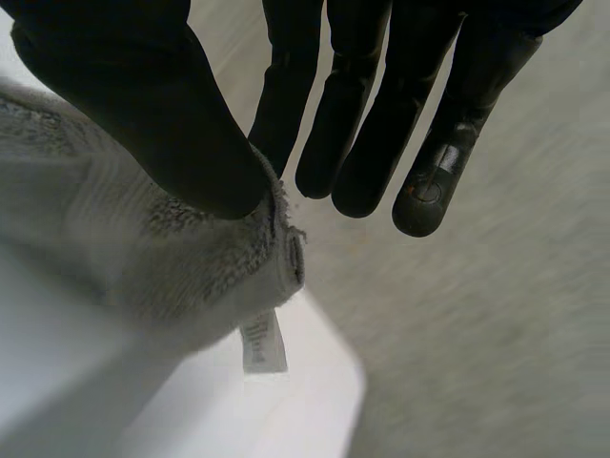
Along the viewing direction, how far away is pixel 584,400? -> approx. 61.1 cm
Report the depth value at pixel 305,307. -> approx. 71.6 cm
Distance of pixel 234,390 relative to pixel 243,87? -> approx. 52.8 cm
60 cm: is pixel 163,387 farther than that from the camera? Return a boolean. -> false
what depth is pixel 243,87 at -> approx. 70.8 cm
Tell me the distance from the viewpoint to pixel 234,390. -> approx. 45.6 cm
